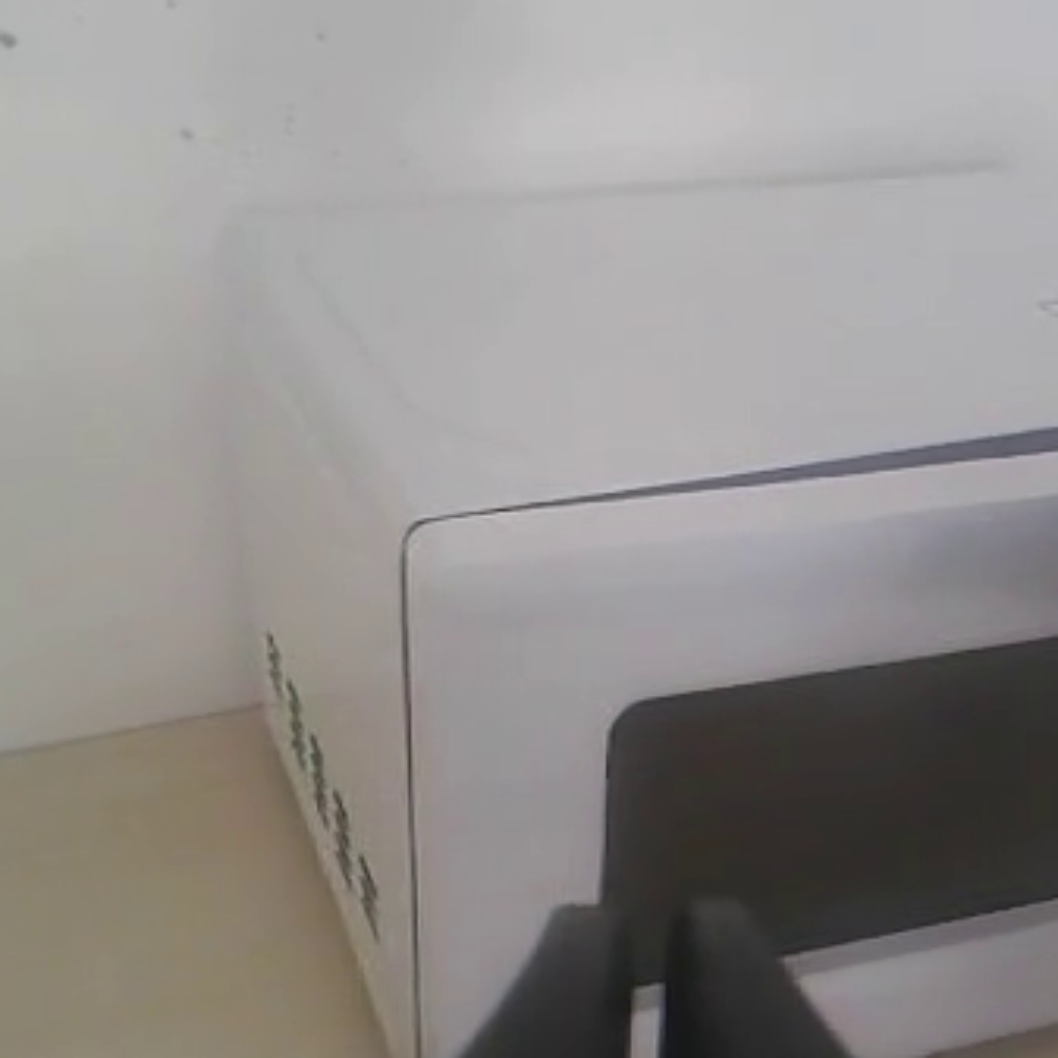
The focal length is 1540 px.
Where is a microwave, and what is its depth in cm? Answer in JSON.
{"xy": [777, 547], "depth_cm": 43.3}
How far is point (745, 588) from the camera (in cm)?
43.7
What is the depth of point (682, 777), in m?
0.47
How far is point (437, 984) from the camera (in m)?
0.48
